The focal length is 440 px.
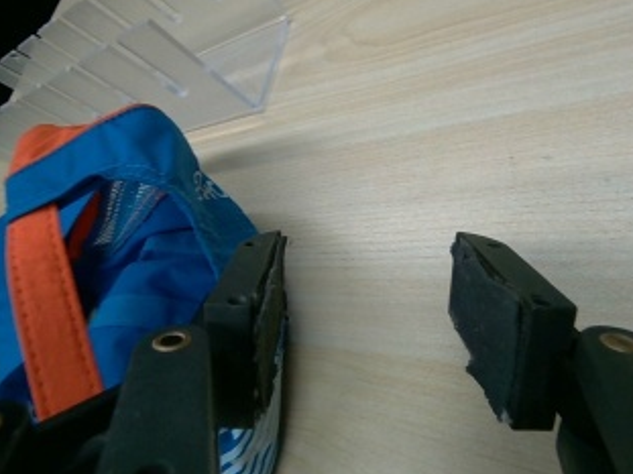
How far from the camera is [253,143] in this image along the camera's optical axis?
22.2 centimetres

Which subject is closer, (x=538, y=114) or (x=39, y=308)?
(x=39, y=308)

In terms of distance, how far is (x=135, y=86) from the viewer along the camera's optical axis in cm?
23.1

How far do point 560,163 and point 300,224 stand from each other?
9.6cm

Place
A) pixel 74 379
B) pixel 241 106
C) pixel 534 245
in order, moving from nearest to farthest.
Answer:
pixel 74 379, pixel 534 245, pixel 241 106

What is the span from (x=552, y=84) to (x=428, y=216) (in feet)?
0.185

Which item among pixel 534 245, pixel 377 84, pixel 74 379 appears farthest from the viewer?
pixel 377 84

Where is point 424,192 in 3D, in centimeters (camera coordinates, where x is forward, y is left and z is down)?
(15.1, -3.7, -1.5)

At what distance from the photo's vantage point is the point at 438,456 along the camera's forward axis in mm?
116

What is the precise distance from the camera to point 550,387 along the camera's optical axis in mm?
70

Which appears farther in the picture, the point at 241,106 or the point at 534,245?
the point at 241,106

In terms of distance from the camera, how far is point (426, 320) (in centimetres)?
13.3

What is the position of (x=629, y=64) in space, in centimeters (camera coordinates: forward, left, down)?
(12.5, -9.1, -5.0)

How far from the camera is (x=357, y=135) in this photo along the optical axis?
18.1 cm

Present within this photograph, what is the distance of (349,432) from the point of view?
134mm

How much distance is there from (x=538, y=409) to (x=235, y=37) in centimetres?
26.3

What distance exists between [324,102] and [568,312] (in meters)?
0.158

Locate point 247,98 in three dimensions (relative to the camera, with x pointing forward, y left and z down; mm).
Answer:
(220, 34, -69)

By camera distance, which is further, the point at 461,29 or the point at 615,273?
the point at 461,29

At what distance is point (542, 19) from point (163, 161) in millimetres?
134

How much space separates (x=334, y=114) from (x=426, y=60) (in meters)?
0.044

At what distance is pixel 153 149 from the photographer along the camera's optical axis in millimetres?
136

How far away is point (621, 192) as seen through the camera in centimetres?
11.3
